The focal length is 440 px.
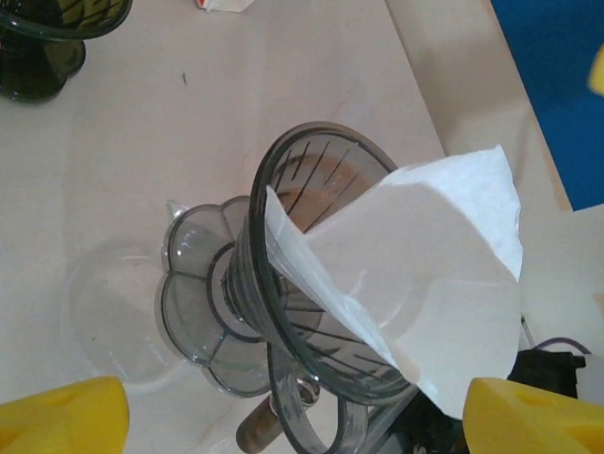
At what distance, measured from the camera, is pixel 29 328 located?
23.7cm

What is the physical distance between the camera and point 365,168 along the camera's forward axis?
190 millimetres

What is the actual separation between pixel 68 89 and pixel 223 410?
0.813 feet

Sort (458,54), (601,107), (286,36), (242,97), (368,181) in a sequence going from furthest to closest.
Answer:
(458,54)
(601,107)
(286,36)
(242,97)
(368,181)

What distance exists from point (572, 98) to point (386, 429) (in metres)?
0.52

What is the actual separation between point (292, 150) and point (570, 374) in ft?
1.21

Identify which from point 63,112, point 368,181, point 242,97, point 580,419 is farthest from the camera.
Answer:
point 242,97

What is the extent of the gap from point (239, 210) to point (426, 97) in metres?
0.62

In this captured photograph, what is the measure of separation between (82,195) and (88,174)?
0.02m

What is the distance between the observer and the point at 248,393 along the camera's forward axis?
0.19 meters

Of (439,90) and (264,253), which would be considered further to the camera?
(439,90)

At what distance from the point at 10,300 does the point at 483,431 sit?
0.25m

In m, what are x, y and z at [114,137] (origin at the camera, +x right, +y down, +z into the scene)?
(-0.134, -0.064, 0.308)

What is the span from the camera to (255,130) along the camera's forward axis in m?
0.41

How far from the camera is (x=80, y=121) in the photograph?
0.961 feet

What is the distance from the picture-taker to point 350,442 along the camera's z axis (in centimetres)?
14.4

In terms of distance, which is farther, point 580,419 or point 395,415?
point 395,415

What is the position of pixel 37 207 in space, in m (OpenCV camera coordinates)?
(-0.161, -0.012, 0.259)

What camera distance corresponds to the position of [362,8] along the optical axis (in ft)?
2.10

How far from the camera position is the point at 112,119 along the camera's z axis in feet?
1.02

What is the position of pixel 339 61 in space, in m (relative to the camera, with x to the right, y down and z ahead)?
(0.047, -0.208, 0.553)

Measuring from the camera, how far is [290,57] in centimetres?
48.2

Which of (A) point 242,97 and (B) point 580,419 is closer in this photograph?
(B) point 580,419
